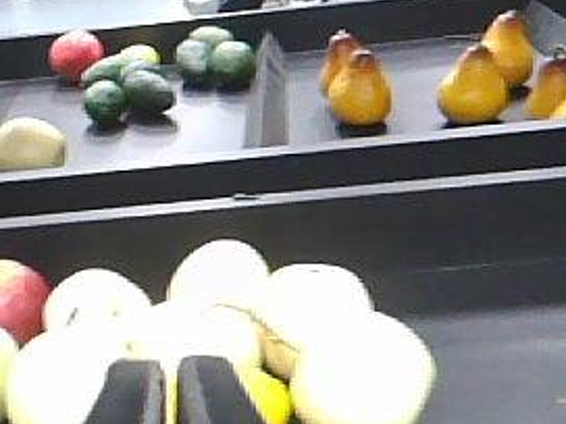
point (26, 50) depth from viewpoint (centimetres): 158
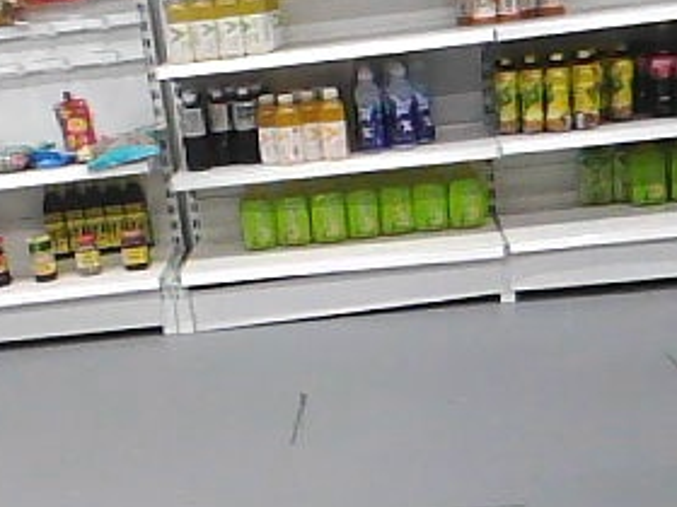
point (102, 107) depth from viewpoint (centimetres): 350
